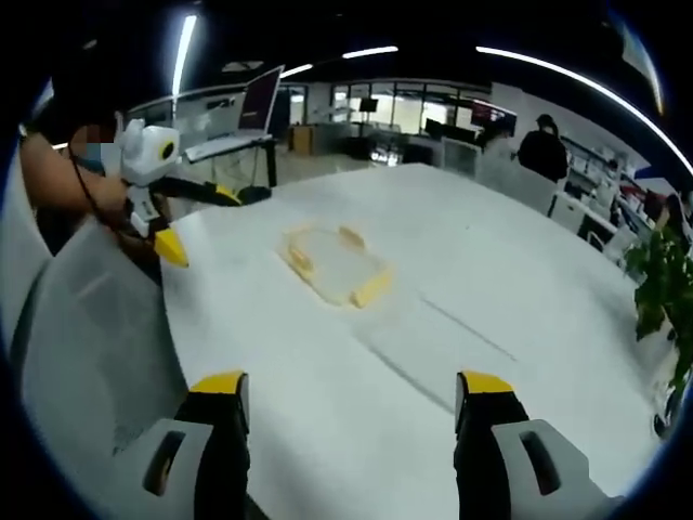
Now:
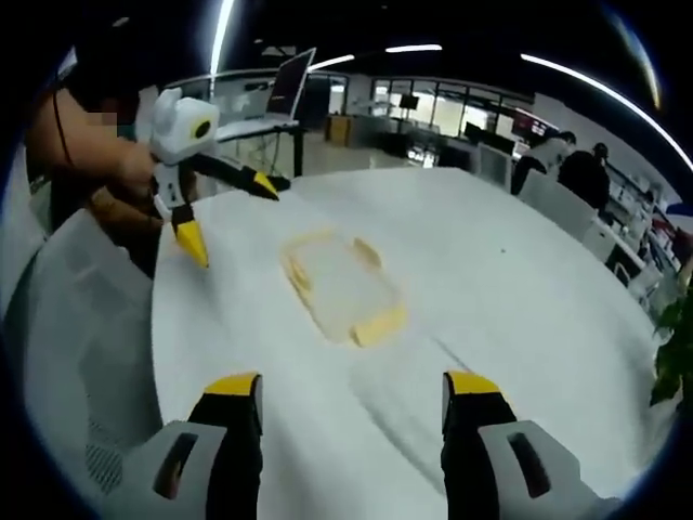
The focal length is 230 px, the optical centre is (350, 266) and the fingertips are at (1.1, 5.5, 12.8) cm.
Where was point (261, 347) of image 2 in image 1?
[270, 321]
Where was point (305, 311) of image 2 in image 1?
[307, 286]
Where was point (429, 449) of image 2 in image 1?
[435, 382]
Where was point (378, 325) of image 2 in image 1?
[370, 289]
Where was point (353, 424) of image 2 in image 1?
[365, 366]
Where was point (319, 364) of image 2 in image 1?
[327, 324]
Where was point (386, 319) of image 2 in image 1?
[376, 284]
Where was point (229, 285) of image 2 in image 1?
[233, 276]
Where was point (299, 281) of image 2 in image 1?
[298, 264]
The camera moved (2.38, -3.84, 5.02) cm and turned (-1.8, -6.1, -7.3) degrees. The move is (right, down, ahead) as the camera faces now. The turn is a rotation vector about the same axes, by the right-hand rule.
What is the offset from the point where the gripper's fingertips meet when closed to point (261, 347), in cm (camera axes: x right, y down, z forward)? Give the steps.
In image 1: (270, 321)
Lens distortion: too large to triangulate
Estimated depth ~ 21.0 cm
Right of the camera ~ -9.0 cm
Down from the camera ~ 8.2 cm
Offset = (right, down, depth) - fingertips = (-9.0, 8.2, 21.0) - (1.1, 5.5, 12.8) = (-10.1, 2.7, 8.2) cm
Between the fingers? no
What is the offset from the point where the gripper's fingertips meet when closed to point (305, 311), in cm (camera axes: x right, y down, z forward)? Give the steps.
In image 1: (307, 286)
Lens distortion: small
With the camera's turn undone = (307, 286) rotated by (1.8, 6.1, 7.3) degrees = (330, 275)
Disparity in y = 275 - 311 = -36 px
Pixels from centre = 275 - 266 = 9 px
Depth = (focal length * move down - pixels from centre * move ahead) / disparity = (230 * (-3.84) - 9 * 5.02) / (-36) = (-883.2 - 45.18) / (-36) = -928.38 / (-36) = 25.8 cm
Right of the camera ~ -5.1 cm
Down from the camera ~ 5.2 cm
Offset = (right, down, depth) - fingertips = (-5.1, 5.2, 25.8) - (1.1, 5.5, 12.8) = (-6.2, -0.3, 13.0) cm
Between the fingers? no
